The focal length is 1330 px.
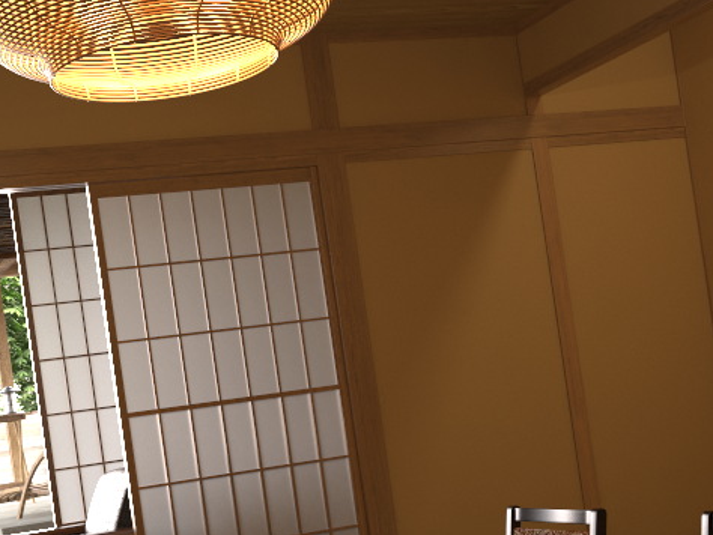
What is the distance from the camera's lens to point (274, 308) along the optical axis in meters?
9.17

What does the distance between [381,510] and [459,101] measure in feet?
6.02

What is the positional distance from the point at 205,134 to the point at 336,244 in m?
0.72

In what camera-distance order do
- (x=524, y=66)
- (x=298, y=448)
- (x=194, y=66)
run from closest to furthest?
(x=194, y=66)
(x=524, y=66)
(x=298, y=448)

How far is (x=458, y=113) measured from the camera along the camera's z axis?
6.02 metres

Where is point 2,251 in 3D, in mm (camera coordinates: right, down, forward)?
(-1836, -87, 6831)

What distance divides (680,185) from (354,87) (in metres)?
1.68

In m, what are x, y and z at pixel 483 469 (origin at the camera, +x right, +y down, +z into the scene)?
(0.55, 0.88, 5.81)

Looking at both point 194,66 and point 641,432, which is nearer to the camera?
point 194,66

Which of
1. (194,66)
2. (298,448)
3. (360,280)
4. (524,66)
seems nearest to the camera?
(194,66)

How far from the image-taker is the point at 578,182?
20.4 ft

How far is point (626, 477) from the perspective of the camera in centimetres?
610

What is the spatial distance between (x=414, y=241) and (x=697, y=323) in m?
1.48

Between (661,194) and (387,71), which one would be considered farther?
(661,194)

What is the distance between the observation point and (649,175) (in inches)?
251

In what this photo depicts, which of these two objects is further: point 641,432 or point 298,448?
point 298,448

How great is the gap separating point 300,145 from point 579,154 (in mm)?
1373

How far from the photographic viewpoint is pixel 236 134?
558 cm

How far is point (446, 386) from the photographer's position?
5796 mm

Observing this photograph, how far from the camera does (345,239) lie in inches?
224

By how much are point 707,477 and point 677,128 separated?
5.35 feet

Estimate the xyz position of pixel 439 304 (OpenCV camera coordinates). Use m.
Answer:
(0.36, 0.16, 5.85)

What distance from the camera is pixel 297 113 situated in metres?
5.70
